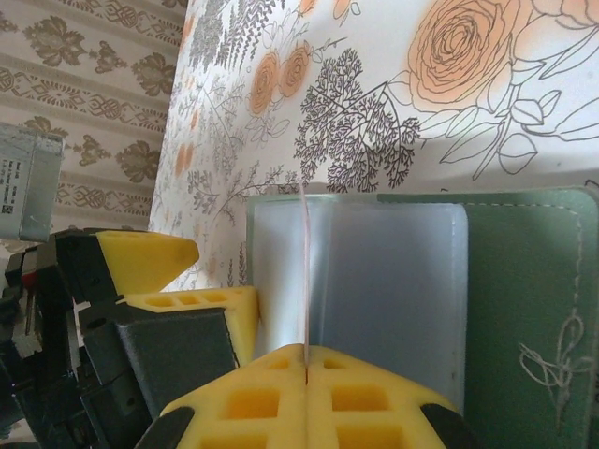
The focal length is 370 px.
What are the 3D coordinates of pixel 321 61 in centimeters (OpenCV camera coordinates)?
(0.9, -7.7, 17.2)

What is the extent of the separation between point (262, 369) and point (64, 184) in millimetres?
591

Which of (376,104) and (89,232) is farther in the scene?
(89,232)

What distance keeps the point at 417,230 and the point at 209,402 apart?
0.194 feet

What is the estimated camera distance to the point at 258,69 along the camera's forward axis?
24.0 centimetres

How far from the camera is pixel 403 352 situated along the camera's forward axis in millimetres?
90

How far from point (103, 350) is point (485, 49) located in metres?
0.148

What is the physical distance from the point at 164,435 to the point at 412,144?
3.96 inches

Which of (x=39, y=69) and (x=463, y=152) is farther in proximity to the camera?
(x=39, y=69)

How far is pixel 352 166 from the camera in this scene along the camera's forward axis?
0.141 meters

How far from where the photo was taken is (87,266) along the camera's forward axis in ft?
0.697

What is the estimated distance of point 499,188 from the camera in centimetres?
8.9

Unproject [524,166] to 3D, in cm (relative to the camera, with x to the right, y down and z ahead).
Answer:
(5.2, -1.4, 8.4)

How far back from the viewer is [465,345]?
84 mm

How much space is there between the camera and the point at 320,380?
72 millimetres

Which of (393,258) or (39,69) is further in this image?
(39,69)

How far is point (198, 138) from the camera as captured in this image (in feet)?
1.152

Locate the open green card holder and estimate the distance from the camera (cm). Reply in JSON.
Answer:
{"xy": [533, 261], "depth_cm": 7.7}
